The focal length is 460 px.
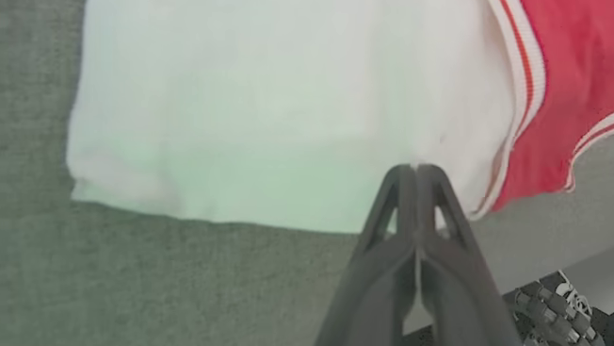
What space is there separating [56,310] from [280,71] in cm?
8.1

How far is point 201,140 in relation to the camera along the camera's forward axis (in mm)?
129

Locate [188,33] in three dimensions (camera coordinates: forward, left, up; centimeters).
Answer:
(12.1, 2.9, 3.5)

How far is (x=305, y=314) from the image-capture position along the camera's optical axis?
0.167 metres

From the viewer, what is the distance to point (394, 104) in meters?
0.144

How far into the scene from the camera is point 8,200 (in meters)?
0.126

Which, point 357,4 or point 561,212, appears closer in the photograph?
point 357,4

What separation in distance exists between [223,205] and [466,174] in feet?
0.273

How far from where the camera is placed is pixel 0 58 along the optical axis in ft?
0.388

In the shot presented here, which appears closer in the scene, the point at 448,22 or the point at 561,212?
the point at 448,22

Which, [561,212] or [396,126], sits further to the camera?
[561,212]

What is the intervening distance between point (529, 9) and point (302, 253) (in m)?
0.122

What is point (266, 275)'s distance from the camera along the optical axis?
0.512ft

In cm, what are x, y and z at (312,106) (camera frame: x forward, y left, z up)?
(13.5, -0.1, 1.9)

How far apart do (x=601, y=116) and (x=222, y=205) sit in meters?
0.182

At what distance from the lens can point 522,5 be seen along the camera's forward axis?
15.9 cm

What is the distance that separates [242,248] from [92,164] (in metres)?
0.046

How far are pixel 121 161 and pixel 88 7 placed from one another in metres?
0.038

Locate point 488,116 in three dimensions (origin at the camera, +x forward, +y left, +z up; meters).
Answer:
(0.163, -0.066, 0.020)

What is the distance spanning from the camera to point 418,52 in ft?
0.479

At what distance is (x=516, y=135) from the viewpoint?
171 mm
